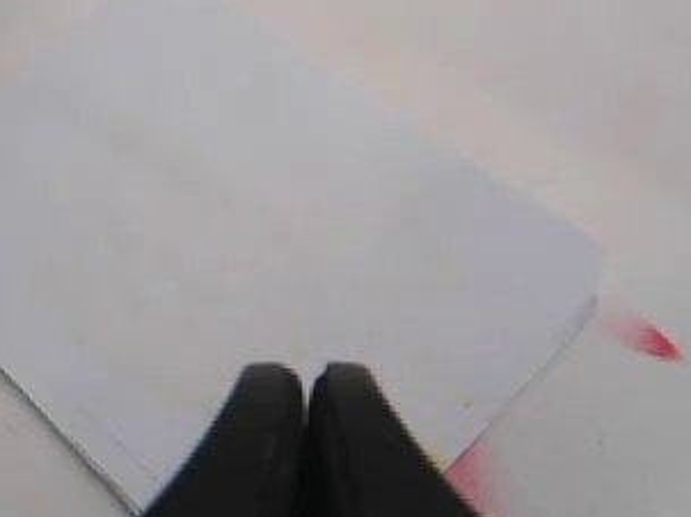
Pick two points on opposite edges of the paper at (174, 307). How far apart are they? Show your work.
True size ~ 22.9 cm
Edges: (52, 425), (383, 108)
Size in the image = sqrt((383 - 52)**2 + (425 - 108)**2) = 458 px
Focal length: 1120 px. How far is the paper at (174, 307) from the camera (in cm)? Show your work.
Depth = focal length * true size / size in the image = 1120 * 22.9 / 458 = 56.0 cm
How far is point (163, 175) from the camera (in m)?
0.580
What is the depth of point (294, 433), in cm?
9.9
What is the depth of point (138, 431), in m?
0.502
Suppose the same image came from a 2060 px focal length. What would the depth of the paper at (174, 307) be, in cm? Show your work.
Depth = focal length * true size / size in the image = 2060 * 22.9 / 458 = 103.0 cm
